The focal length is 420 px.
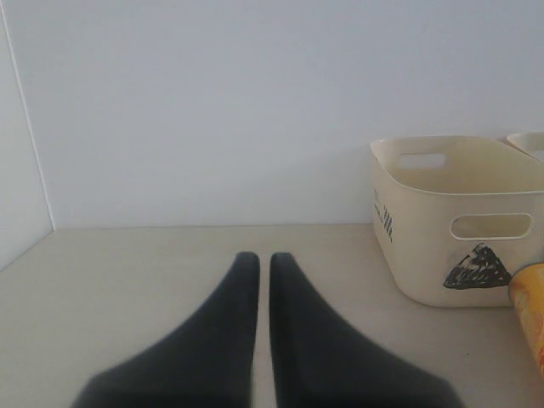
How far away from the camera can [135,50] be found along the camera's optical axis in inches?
18.71

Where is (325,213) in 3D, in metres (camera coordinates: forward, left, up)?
(0.543, -0.071, -0.038)

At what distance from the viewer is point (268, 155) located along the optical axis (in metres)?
0.514

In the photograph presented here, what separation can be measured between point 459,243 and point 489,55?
0.255 m

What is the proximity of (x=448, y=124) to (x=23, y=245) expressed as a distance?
52.5cm

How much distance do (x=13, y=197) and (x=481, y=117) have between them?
1.806 feet

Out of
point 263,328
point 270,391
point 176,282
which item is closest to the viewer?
point 263,328

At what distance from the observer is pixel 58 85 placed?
0.496 meters

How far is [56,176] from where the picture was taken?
53.9cm

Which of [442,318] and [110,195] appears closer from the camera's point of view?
[442,318]

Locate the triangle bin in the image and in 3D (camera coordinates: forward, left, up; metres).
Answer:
(425, 221), at (0.319, -0.117, -0.028)

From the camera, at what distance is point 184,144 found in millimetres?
513

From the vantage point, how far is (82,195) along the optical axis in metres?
0.547

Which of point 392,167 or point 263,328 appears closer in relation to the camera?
point 263,328

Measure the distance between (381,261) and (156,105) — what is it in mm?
312

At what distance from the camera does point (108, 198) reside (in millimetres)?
547

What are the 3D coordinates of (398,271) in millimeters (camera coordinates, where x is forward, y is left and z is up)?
(379, -115, -78)

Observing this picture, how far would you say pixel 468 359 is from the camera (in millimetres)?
306
